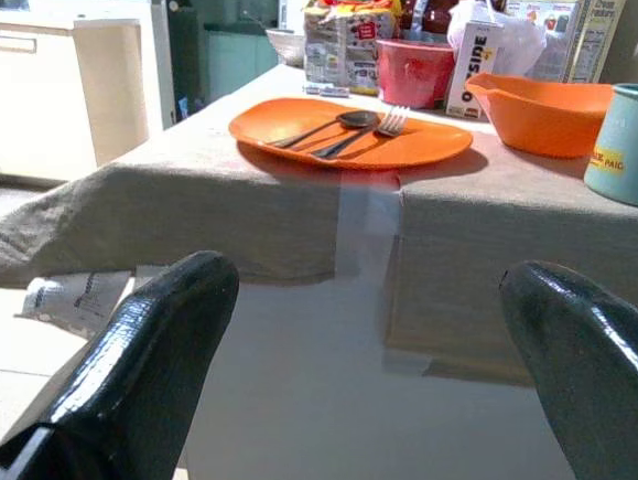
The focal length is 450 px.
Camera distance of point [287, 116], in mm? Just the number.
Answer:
461
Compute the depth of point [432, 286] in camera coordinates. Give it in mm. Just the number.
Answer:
346
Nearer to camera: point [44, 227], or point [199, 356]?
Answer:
point [199, 356]
